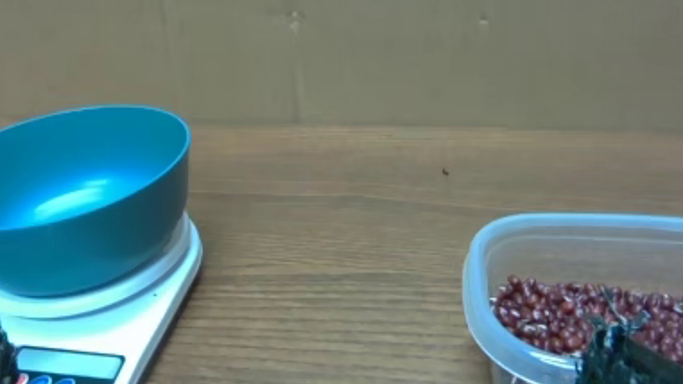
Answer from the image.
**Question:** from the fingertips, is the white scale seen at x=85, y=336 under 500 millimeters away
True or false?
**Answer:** true

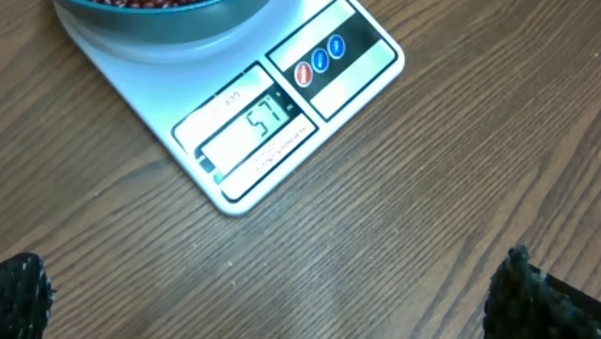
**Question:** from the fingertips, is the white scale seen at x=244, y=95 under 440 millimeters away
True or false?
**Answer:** true

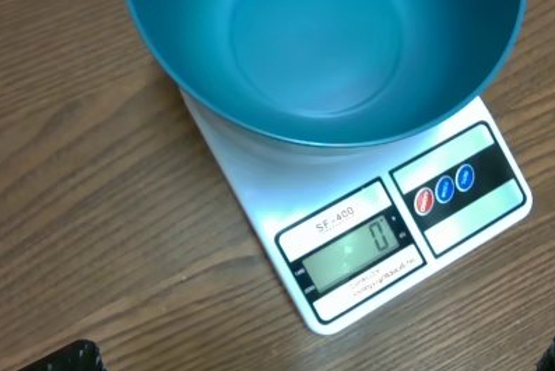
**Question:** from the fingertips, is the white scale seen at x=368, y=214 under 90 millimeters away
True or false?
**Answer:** false

